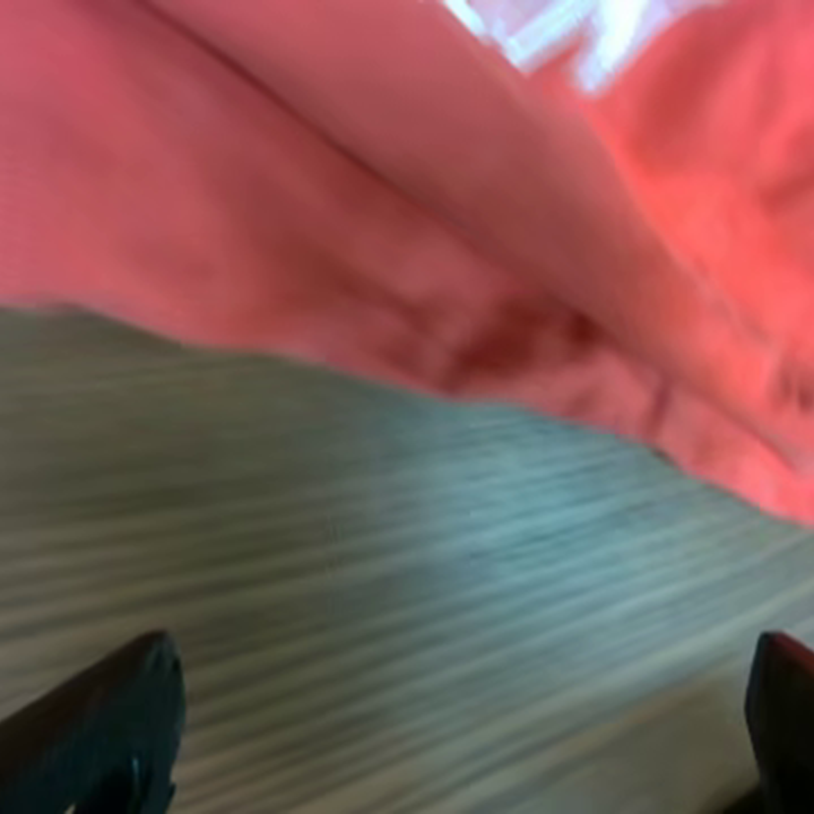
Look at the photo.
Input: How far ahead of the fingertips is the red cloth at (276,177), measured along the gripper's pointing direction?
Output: 7.4 centimetres
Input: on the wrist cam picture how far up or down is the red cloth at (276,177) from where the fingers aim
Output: Up 5.0 centimetres
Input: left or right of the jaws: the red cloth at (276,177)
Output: Left
